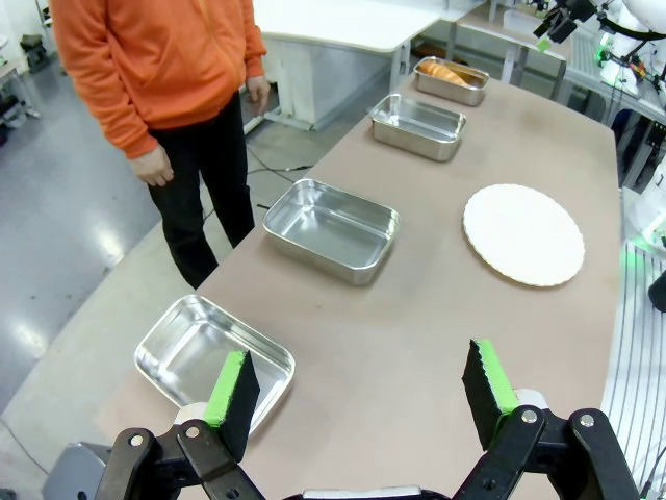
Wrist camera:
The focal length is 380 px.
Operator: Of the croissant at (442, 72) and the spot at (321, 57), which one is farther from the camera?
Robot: spot at (321, 57)
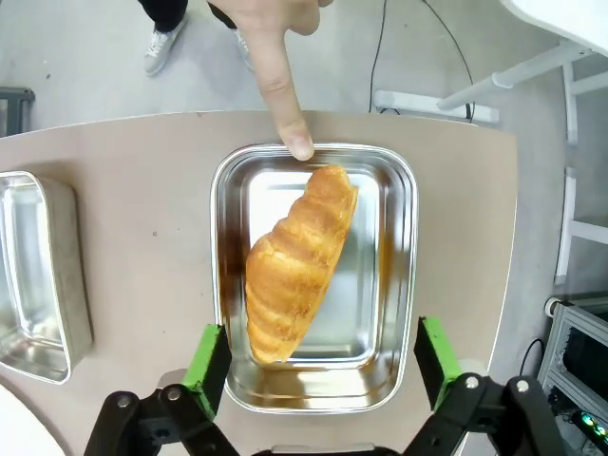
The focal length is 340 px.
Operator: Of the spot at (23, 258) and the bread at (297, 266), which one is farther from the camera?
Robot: spot at (23, 258)
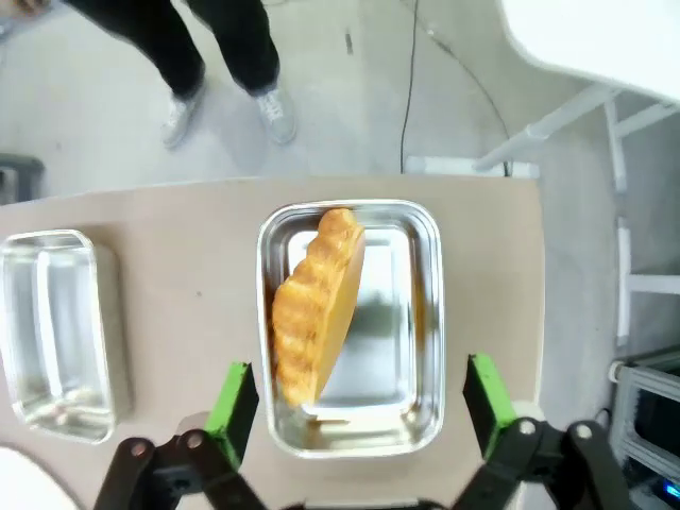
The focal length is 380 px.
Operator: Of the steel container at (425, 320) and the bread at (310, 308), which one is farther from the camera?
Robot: steel container
